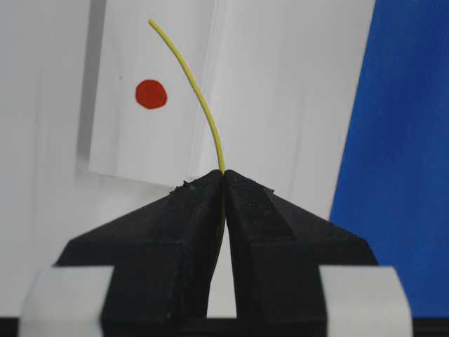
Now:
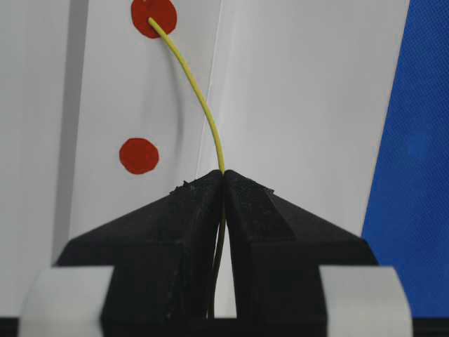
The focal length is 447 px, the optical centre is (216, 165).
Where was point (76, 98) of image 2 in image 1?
out of view
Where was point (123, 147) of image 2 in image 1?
out of view
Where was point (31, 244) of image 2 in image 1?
[64, 72]
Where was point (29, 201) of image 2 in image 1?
[64, 31]
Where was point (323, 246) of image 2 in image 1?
on the gripper
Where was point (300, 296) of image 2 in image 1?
on the gripper
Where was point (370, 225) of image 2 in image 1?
[365, 66]
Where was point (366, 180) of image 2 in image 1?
[362, 23]
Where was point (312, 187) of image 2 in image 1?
[315, 28]
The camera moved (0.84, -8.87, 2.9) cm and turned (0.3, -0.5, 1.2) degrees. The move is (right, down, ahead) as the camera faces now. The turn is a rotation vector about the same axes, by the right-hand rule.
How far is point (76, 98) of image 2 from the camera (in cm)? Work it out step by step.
In image 1: out of view, so can't triangulate
Estimated depth ≈ 19.4 cm
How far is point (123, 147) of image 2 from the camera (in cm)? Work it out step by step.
In image 1: out of view, so can't triangulate
Estimated depth ≈ 19.2 cm
